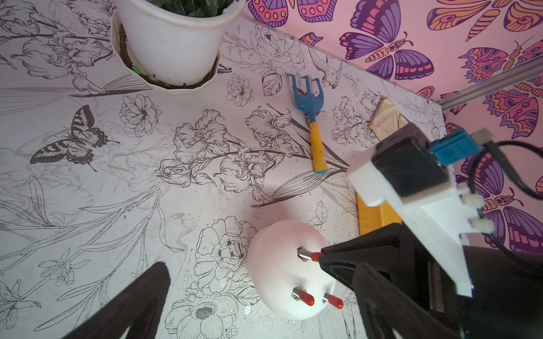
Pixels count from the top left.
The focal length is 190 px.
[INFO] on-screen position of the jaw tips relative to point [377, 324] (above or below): Above
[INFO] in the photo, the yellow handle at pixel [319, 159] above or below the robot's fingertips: Above
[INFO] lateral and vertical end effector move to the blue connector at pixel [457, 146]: Right 10cm, then up 5cm
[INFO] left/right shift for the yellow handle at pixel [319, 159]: Right 12cm
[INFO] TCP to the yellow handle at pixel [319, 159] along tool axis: 29cm
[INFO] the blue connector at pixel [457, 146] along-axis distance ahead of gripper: 3cm
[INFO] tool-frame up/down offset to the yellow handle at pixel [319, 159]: Down 7cm
